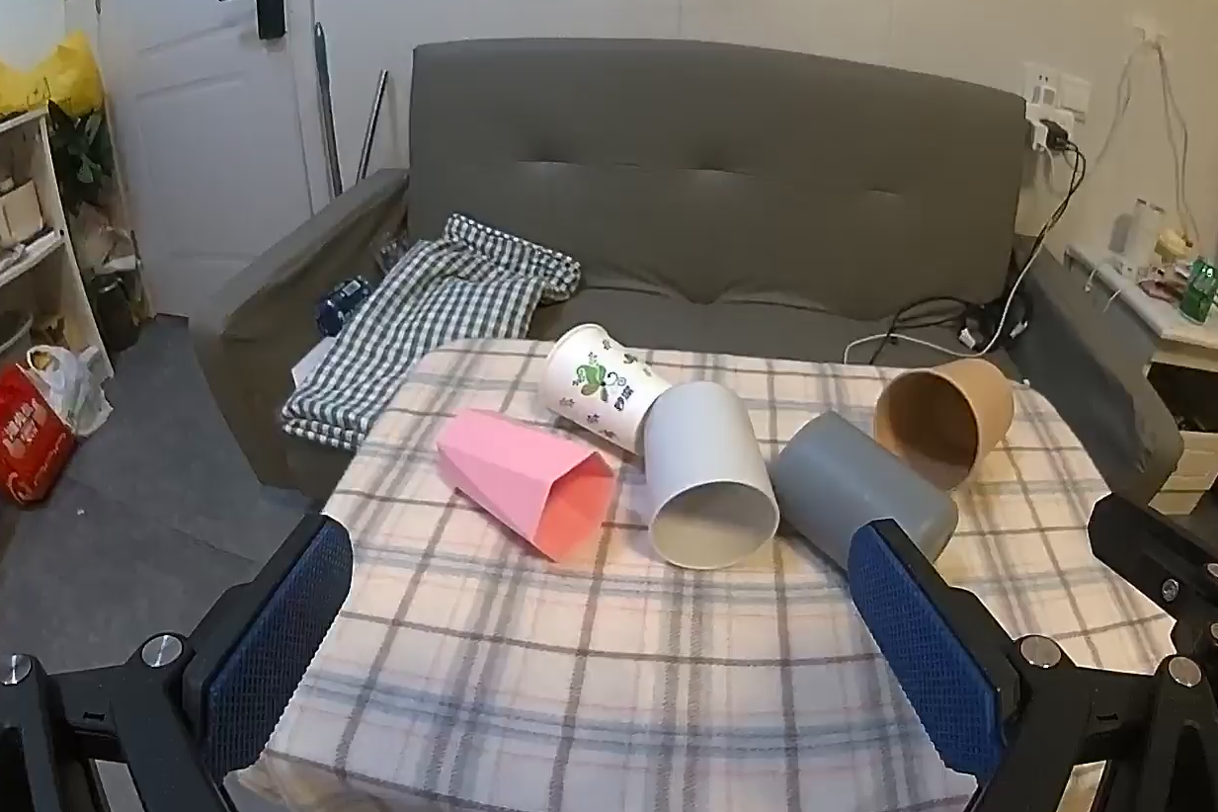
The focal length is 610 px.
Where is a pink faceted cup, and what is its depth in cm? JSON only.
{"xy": [523, 484], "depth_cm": 31.4}
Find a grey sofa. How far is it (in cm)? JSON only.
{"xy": [720, 188], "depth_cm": 100.6}
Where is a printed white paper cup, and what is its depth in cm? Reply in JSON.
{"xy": [602, 390], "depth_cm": 39.1}
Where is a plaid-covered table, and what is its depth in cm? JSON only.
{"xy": [621, 662], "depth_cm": 27.5}
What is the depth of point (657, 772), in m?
0.22
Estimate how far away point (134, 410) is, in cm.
126.1
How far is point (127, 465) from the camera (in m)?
1.08
